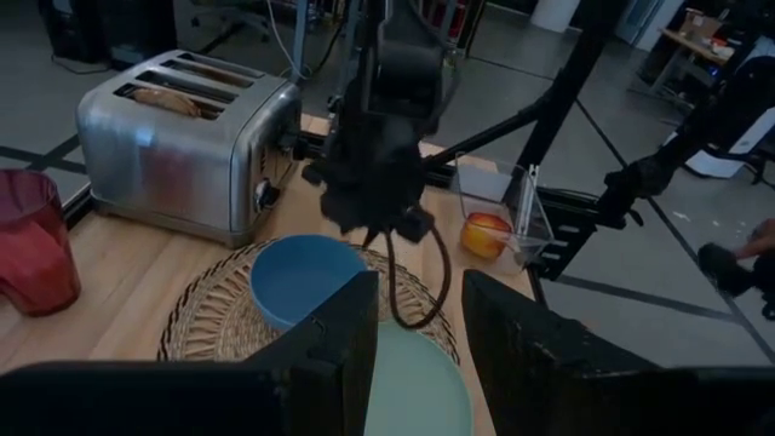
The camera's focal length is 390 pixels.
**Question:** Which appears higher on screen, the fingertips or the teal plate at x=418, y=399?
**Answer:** The fingertips.

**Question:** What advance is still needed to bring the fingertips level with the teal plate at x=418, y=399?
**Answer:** About 271 mm.

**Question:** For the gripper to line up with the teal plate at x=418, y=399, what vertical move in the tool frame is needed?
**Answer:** Down: 304 mm.

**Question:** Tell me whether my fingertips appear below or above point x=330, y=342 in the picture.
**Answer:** Above.

